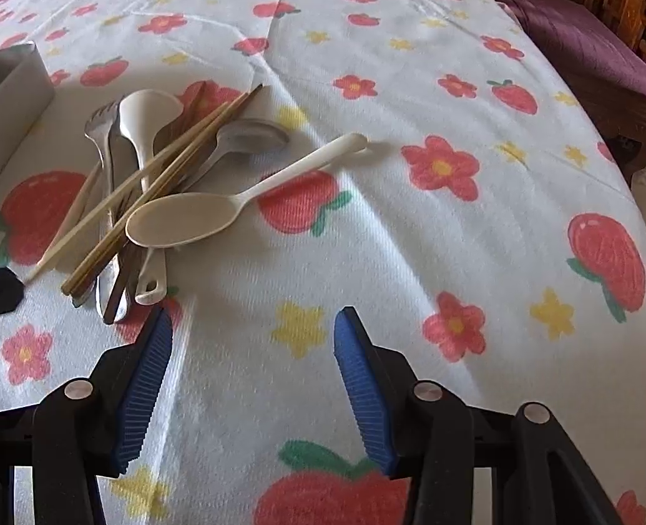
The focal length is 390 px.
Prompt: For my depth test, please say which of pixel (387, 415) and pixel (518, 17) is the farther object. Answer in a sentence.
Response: I'd go with pixel (518, 17).

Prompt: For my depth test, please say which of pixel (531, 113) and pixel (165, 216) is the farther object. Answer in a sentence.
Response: Pixel (531, 113) is more distant.

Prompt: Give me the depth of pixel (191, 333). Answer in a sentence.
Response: I'd estimate 0.168 metres.

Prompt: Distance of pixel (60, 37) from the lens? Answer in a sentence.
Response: It's about 0.329 metres away.

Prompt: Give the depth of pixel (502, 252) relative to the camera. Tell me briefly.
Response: About 0.206 metres.

